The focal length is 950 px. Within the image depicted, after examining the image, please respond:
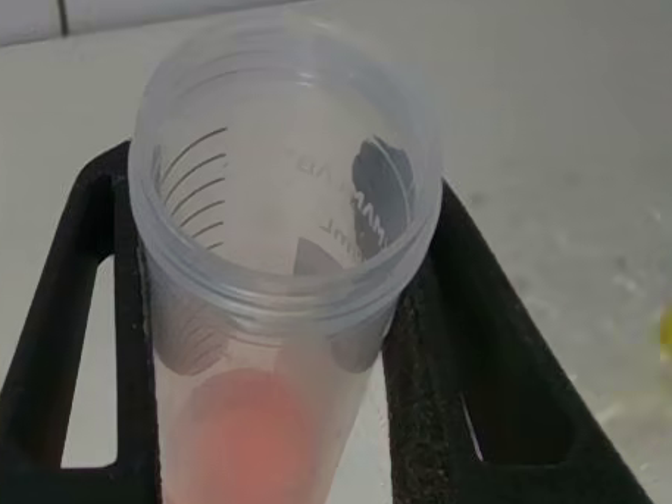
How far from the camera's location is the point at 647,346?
0.408m

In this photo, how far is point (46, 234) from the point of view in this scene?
40.2 cm

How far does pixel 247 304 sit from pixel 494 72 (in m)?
0.405

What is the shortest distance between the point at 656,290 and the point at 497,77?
0.425ft

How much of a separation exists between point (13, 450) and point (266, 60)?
59 millimetres

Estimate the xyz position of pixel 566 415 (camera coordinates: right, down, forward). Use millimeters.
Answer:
(19, 14, 86)

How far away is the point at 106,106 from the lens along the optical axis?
0.444 meters

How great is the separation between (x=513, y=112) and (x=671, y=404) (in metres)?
0.153

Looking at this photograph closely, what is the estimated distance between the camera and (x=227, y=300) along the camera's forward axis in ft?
0.327

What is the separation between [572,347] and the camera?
0.403 meters

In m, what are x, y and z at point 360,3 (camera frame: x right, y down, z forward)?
(0.012, -0.130, 0.499)

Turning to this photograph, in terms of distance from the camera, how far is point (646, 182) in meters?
0.457

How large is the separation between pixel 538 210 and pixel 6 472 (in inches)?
15.12

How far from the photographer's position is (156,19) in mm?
477

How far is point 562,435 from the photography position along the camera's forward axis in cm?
8.6

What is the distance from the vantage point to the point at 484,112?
0.469m

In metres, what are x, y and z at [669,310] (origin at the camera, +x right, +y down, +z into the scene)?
(0.131, 0.023, 0.407)
